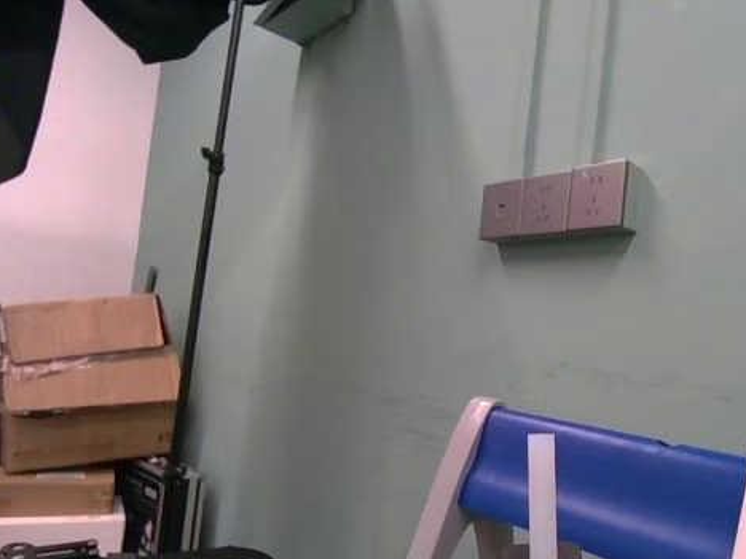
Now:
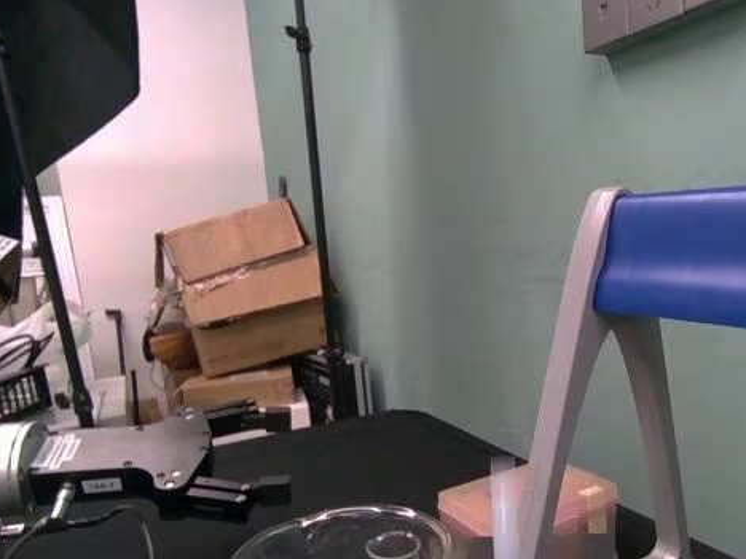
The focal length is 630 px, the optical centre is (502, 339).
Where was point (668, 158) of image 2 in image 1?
[539, 344]
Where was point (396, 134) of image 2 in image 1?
[287, 260]
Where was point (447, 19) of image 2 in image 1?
[359, 174]
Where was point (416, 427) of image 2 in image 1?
out of view
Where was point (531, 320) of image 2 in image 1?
[389, 467]
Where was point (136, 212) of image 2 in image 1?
out of view
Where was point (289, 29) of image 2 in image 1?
[204, 150]
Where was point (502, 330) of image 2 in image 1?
[359, 471]
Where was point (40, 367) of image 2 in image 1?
out of view
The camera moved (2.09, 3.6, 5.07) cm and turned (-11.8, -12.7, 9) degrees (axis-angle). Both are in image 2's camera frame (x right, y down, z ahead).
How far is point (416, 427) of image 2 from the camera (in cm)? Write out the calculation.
Match in image 1: out of view, so can't triangulate
Depth by eye ≈ 81.3 cm
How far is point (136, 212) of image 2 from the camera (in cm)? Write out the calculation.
Match in image 1: out of view, so can't triangulate
Depth by eye ≈ 235.8 cm
